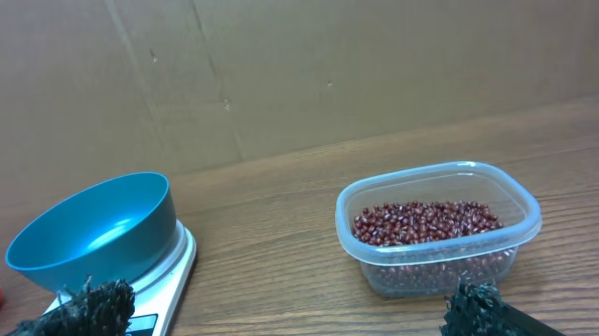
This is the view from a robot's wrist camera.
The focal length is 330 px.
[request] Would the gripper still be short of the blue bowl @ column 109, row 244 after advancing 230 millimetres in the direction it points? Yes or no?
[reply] No.
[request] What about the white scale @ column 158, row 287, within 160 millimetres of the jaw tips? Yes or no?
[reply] No.
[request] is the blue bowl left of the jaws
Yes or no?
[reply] Yes.
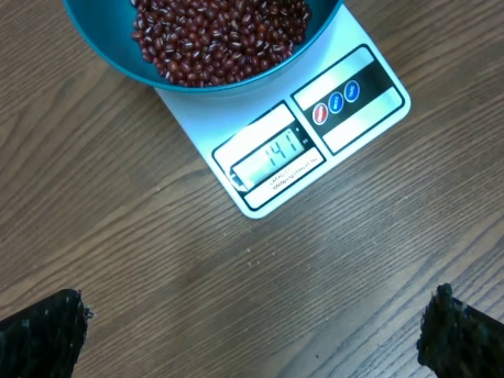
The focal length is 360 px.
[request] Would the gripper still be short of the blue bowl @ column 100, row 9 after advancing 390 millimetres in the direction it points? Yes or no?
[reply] No.
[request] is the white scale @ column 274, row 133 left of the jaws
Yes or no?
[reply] No.
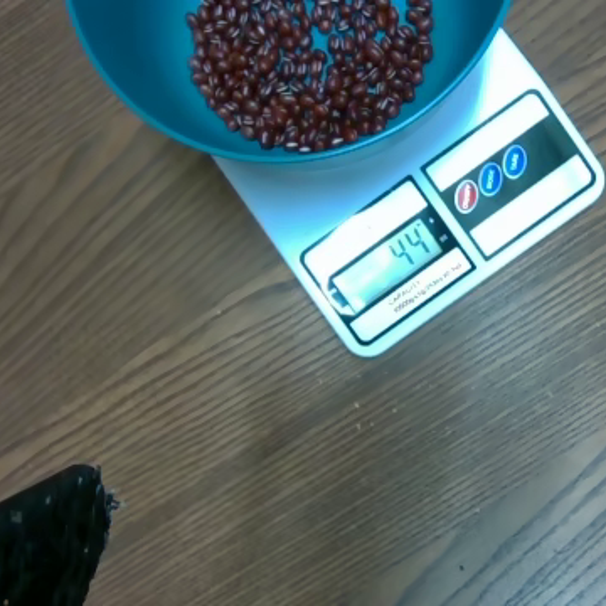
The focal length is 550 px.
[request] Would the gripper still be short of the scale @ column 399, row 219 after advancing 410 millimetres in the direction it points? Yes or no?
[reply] No.
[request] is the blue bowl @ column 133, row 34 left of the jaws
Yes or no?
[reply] Yes.
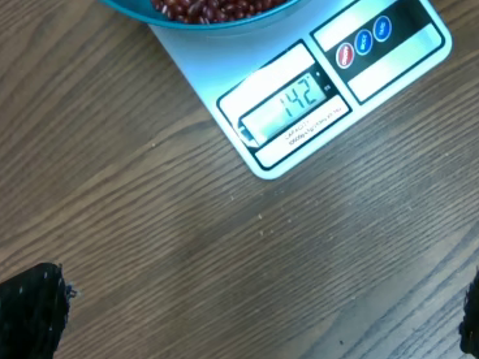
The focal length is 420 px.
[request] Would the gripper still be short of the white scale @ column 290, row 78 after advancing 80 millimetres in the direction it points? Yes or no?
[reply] Yes.
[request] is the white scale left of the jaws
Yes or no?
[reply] No.
